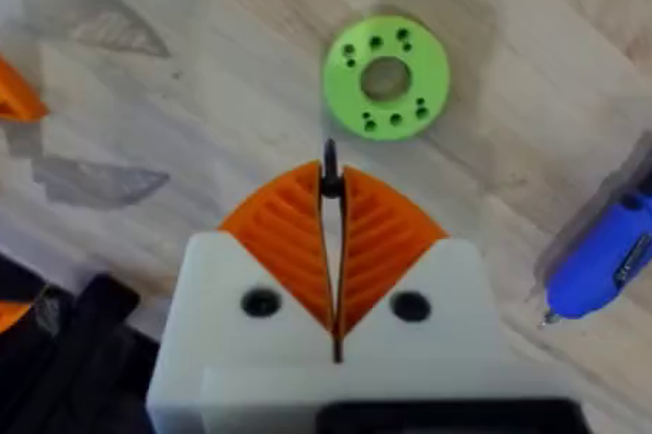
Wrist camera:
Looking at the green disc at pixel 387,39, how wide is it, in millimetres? 88 millimetres
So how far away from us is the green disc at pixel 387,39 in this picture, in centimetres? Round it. 36 centimetres
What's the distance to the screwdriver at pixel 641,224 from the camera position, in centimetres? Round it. 39 centimetres
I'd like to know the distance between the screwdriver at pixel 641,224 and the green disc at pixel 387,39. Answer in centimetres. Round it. 23 centimetres
